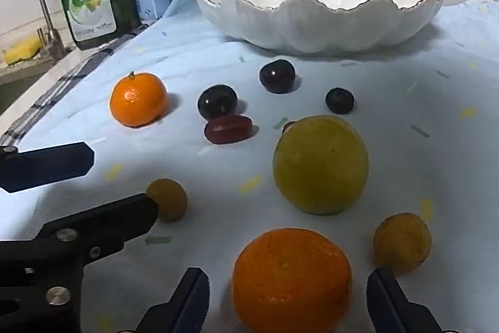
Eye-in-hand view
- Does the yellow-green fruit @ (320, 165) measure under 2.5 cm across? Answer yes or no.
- No
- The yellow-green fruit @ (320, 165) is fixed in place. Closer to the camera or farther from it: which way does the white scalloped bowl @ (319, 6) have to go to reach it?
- Closer
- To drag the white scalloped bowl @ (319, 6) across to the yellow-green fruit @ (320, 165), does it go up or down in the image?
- Down
